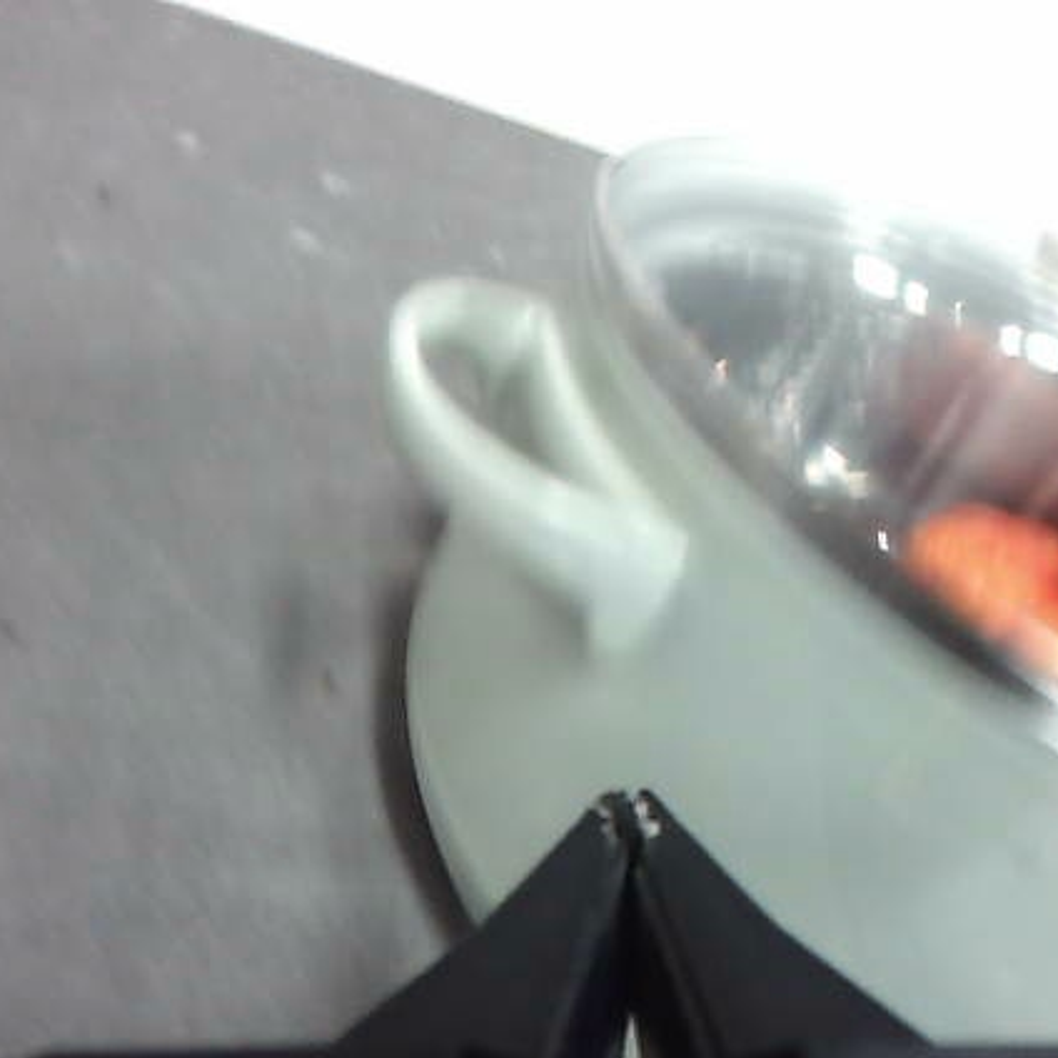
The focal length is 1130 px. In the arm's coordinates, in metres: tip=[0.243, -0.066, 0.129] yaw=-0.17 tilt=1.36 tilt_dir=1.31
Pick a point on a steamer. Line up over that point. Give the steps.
Steamer: at (807, 749)
Going straight down, the gripper lands: below the image
Offset right in the image ~ 0.035 m
Offset up in the image ~ 0.039 m
Image right, in the arm's axes = (cos(yaw), sin(yaw)) = (cos(-0.17), sin(-0.17)) = (0.986, -0.169)
Image up, in the arm's axes = (-sin(yaw), cos(yaw)) = (0.169, 0.986)
Move = offset right * image right + offset up * image up = 0.035 * (0.986, -0.169) + 0.039 * (0.169, 0.986) = (0.041, 0.033) m
New position = tip + move = (0.243, -0.066) + (0.041, 0.033) = (0.284, -0.033) m
Distance to move = sqrt(0.041**2 + 0.033**2) = 0.053 m
Lined up before moving (within 0.02 m)? 0.053 >= 0.02, so no
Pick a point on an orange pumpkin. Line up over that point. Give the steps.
Orange pumpkin: at (1054, 607)
Going straight down, the gripper lands: below the image
Offset right in the image ~ 0.139 m
Offset up in the image ~ 0.163 m
Image right, in the arm's axes = (cos(yaw), sin(yaw)) = (cos(-0.17), sin(-0.17)) = (0.986, -0.169)
Image up, in the arm's axes = (-sin(yaw), cos(yaw)) = (0.169, 0.986)
Move = offset right * image right + offset up * image up = 0.139 * (0.986, -0.169) + 0.163 * (0.169, 0.986) = (0.165, 0.137) m
New position = tip + move = (0.243, -0.066) + (0.165, 0.137) = (0.408, 0.071) m
Distance to move = sqrt(0.165**2 + 0.137**2) = 0.214 m
Lined up before moving (within 0.02 m)? 0.214 >= 0.02, so no
